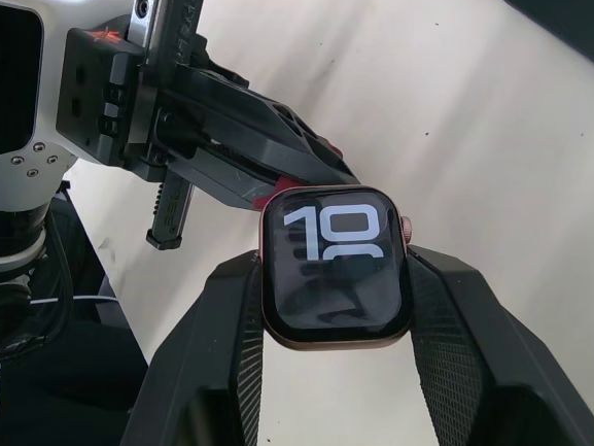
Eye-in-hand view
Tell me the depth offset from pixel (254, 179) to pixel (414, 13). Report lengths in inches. 3.3 inches.
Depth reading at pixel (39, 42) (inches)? 4.6 inches.
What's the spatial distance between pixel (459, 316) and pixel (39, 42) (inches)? 5.2 inches.
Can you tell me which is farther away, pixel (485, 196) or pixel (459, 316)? Pixel (485, 196).
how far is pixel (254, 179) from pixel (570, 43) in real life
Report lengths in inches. 5.2 inches.
